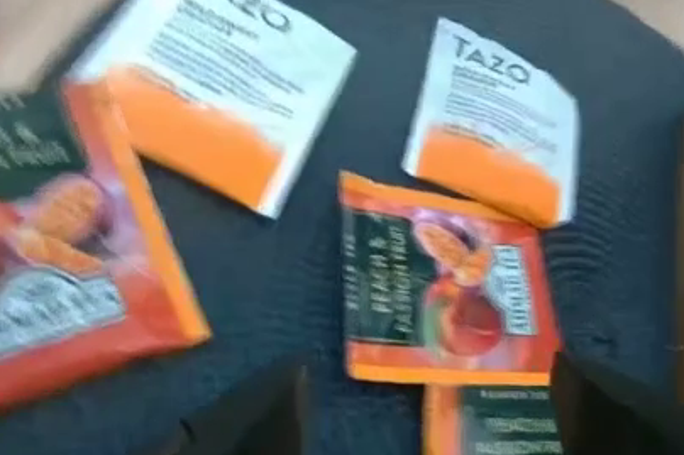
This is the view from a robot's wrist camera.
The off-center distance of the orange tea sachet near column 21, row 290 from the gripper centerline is 9.0 centimetres to the left.
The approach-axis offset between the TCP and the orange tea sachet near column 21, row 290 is 2.1 centimetres.
